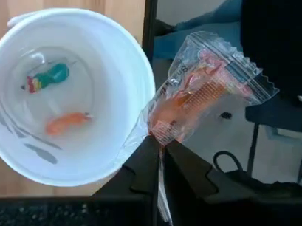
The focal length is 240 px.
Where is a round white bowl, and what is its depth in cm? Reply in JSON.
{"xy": [3, 140], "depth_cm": 18.2}
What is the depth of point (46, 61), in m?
0.280
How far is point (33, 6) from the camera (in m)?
0.271
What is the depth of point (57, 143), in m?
0.272
